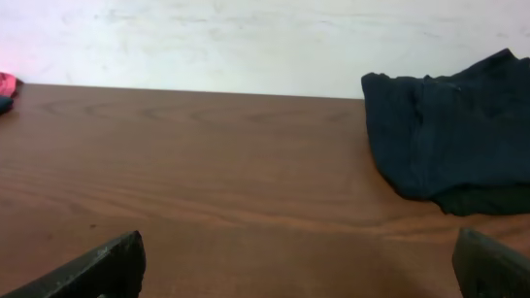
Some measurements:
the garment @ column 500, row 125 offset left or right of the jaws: right: 0.259m
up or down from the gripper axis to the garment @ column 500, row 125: down
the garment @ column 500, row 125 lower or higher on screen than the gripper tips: higher
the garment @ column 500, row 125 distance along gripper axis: 0.302m
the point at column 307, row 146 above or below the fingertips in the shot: above
